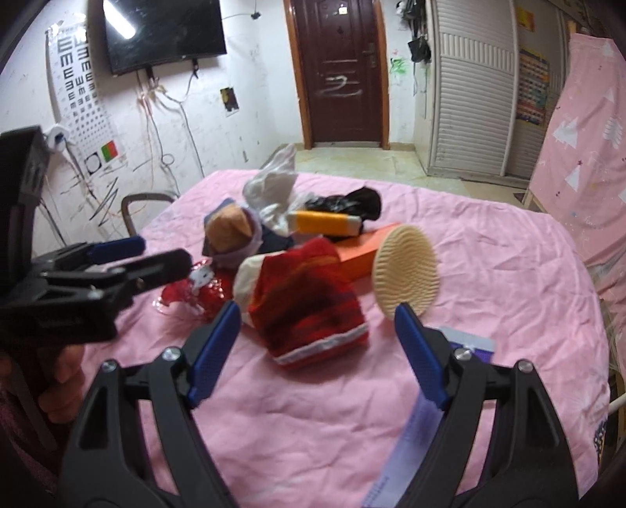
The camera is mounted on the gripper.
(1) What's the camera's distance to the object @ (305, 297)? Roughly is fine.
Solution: 14 centimetres
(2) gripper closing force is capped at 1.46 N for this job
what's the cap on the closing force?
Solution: the closing force is capped at 1.46 N.
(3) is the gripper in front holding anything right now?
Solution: no, its jaws are open and not holding anything.
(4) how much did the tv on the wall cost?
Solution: can't tell from the photo
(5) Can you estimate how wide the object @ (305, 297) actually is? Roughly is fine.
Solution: 7 centimetres
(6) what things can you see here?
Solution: pink sheet, red plaid cloth, beige oval thing, orange box, plastic bag, tv, door, eye chart
